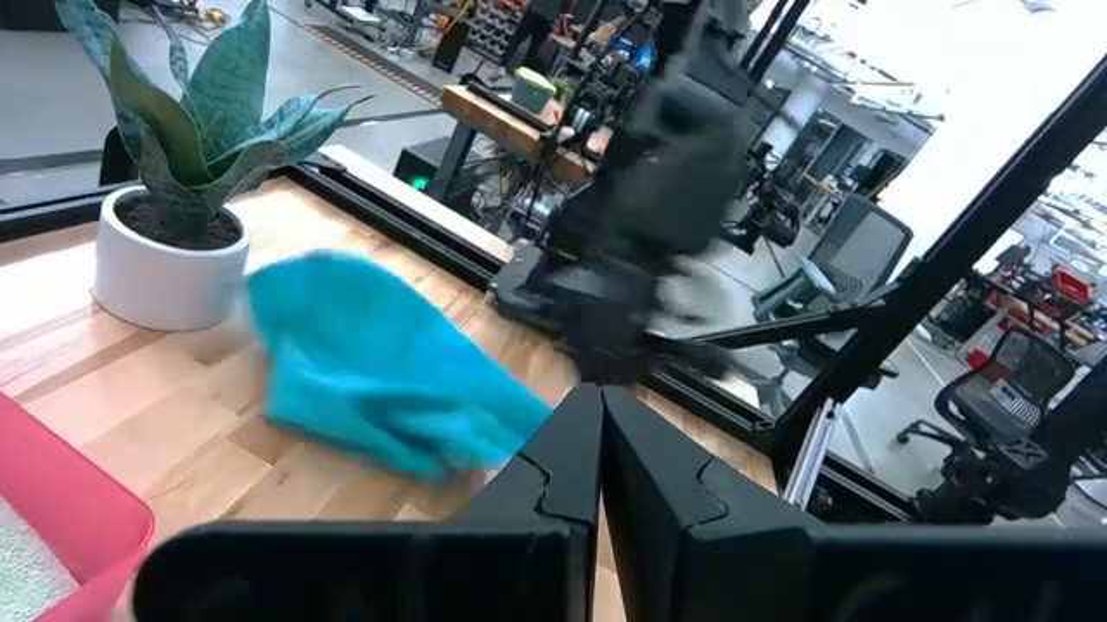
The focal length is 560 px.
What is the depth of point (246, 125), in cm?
43.8
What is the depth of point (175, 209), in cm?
40.9
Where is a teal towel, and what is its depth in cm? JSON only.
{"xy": [386, 386], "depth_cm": 43.7}
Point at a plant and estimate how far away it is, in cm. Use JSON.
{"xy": [204, 147], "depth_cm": 38.2}
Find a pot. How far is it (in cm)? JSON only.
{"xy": [166, 287], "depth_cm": 41.0}
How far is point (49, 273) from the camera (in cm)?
42.2
